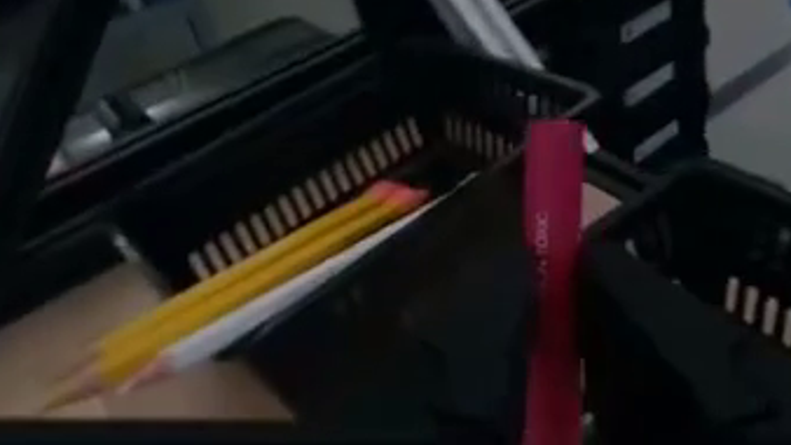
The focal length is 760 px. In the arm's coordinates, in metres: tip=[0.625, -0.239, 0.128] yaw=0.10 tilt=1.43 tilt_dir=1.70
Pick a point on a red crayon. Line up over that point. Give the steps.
Red crayon: at (551, 317)
Going straight down, the gripper lands at: (569, 282)
Error right in the picture ~ -0.003 m
Error up in the picture ~ -0.010 m
Picture right, in the arm's axes = (cos(yaw), sin(yaw)) = (cos(0.10), sin(0.10)) = (0.995, 0.100)
Picture up, in the arm's axes = (-sin(yaw), cos(yaw)) = (-0.100, 0.995)
Move = error right * picture right + error up * picture up = -0.003 * (0.995, 0.100) + (-0.010) * (-0.100, 0.995) = (-0.002, -0.010) m
New position = tip + move = (0.625, -0.239) + (-0.002, -0.010) = (0.623, -0.249) m
Distance to move = sqrt((-0.002)**2 + (-0.010)**2) = 0.010 m
Lined up already (within 0.02 m)? 0.010 < 0.02, so yes
